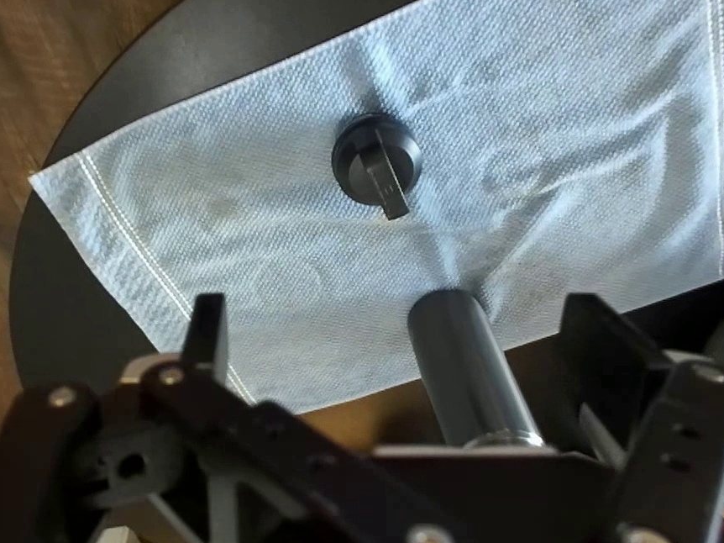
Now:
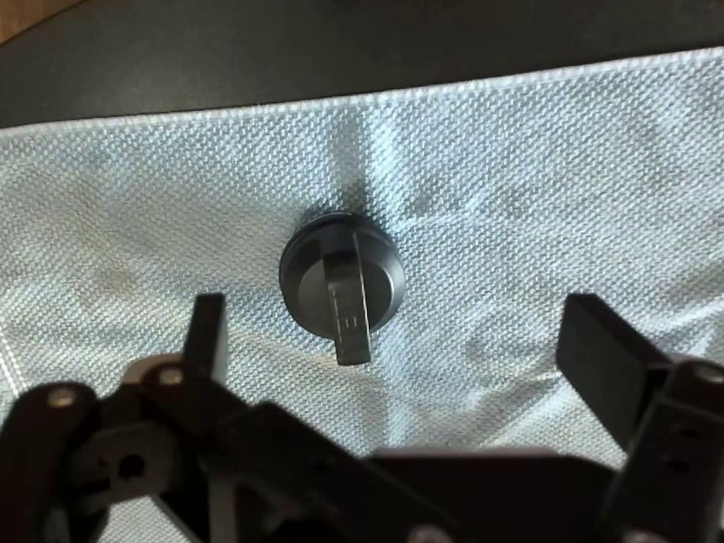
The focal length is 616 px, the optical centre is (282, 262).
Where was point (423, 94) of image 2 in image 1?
[399, 14]
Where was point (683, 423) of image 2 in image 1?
on the gripper
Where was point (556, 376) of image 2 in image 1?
[556, 186]
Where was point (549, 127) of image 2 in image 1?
[498, 8]
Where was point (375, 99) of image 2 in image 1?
[366, 29]
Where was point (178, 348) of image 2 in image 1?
[278, 242]
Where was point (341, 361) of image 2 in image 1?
[390, 218]
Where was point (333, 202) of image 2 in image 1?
[357, 109]
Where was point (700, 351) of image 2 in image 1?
[662, 136]
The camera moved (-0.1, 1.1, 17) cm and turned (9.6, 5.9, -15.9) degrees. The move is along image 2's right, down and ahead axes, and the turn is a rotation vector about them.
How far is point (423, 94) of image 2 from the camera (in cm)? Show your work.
Match in image 1: (399, 14)
Lens distortion: small
Corrected for the turn = (399, 14) rotated by (-9.6, -5.9, 15.9) degrees = (377, 159)
Shift in y = 159 − 94 = 65 px
Pixels from centre = 159 − 262 = -103 px
Depth = (focal length × move down − pixels from centre × move ahead) ÷ shift = (616 × 1.1 − (-103) × 17) ÷ 65 = (677.6 − (-1751)) ÷ 65 = 2428.6 ÷ 65 = 37.4 cm
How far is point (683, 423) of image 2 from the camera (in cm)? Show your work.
Match in image 1: it moves with the camera, so can't triangulate
Depth ≈ 9.5 cm
